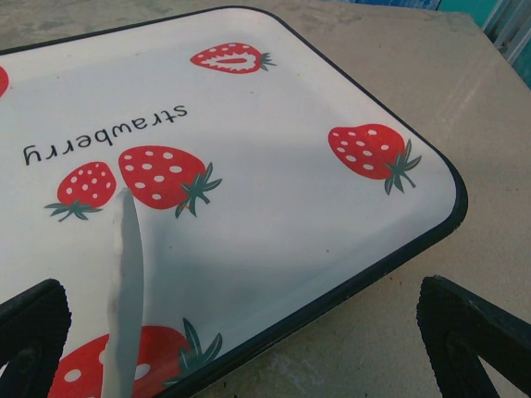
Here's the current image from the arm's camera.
Question: If the printed strawberry @ (x=373, y=150) were pushed directly away from the centre of the photo, which way would it move in the image, left or right?
A: right B: left
Answer: A

Question: Is 'go left' good advice for getting the gripper to the printed strawberry @ (x=373, y=150), judging by the camera view?
A: no B: yes
Answer: A

